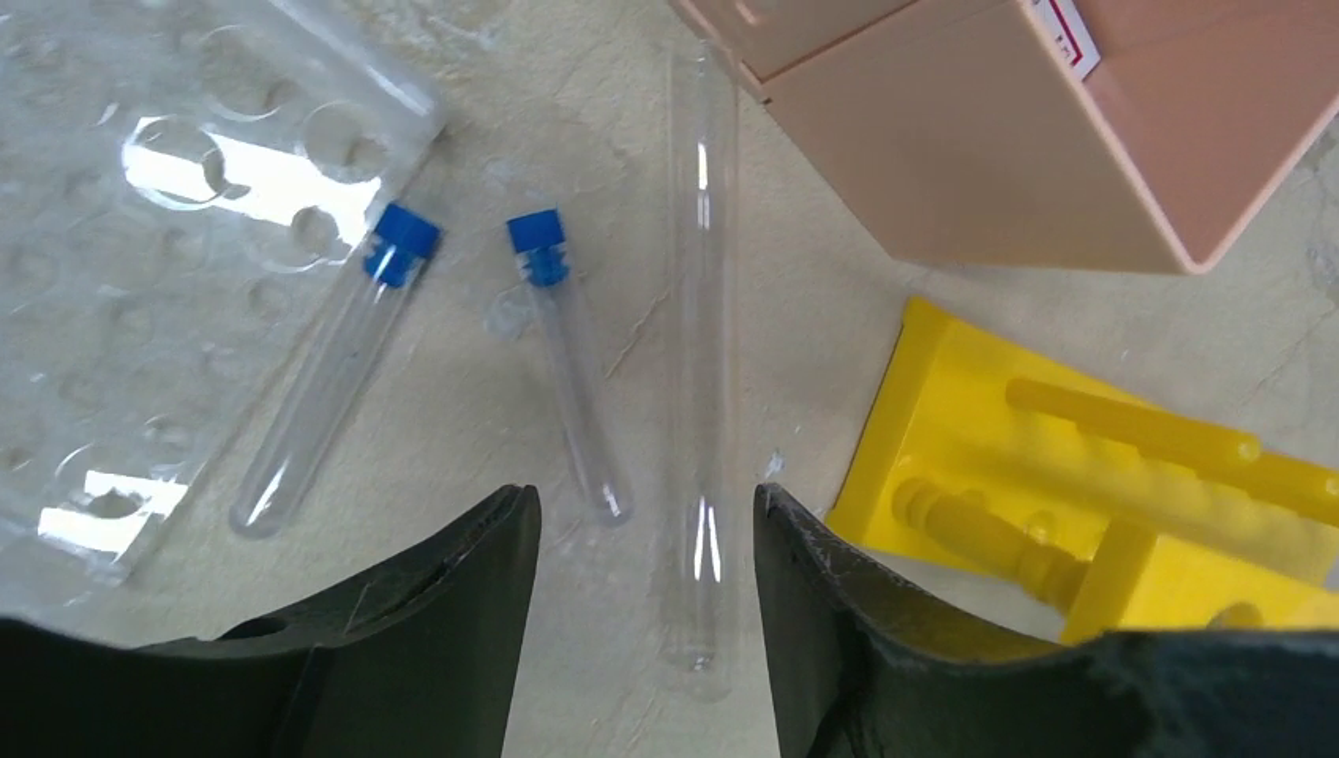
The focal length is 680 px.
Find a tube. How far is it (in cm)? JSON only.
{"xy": [375, 285], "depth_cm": 15.8}
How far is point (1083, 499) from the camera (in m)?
0.230
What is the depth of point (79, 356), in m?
0.144
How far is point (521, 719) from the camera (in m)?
0.194
